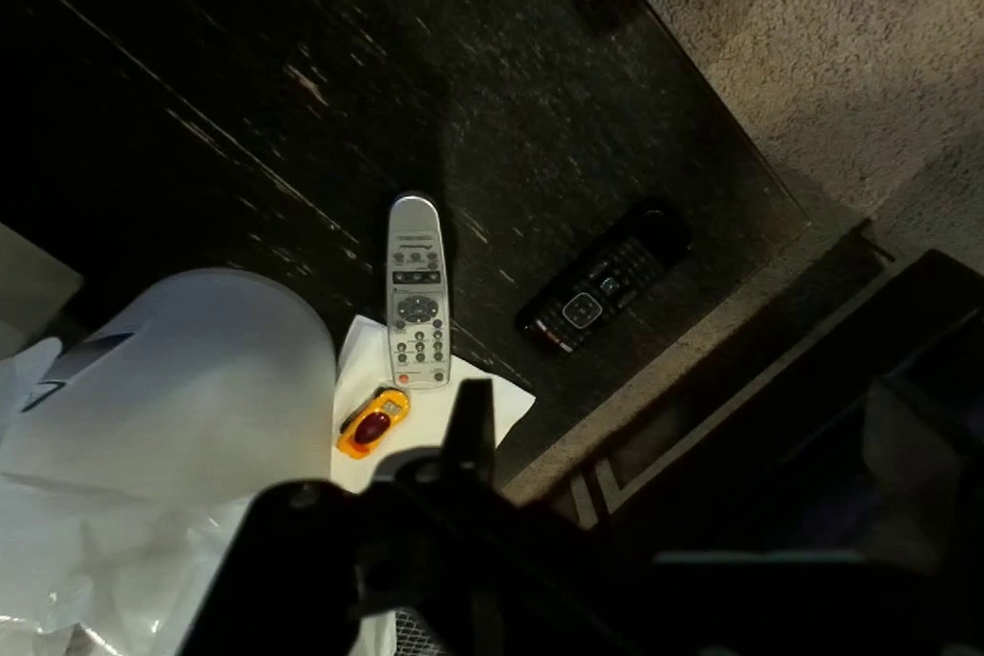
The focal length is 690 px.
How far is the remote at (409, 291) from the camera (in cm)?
50.6
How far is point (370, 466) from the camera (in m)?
0.594
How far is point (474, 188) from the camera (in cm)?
51.3
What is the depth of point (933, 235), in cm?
106.6
